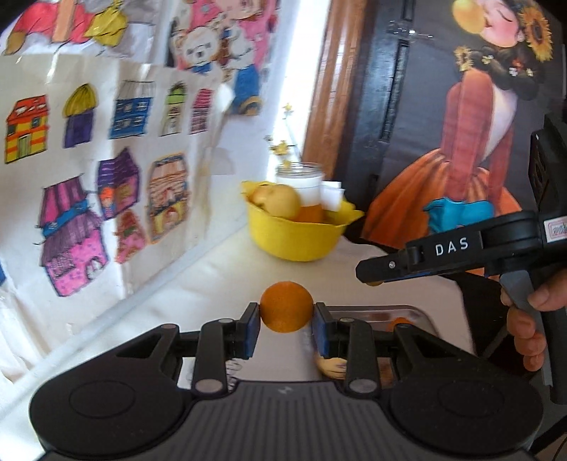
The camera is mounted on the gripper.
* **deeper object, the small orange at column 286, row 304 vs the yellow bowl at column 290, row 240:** the yellow bowl
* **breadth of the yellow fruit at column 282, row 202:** 54 mm
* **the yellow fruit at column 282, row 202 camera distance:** 373 mm
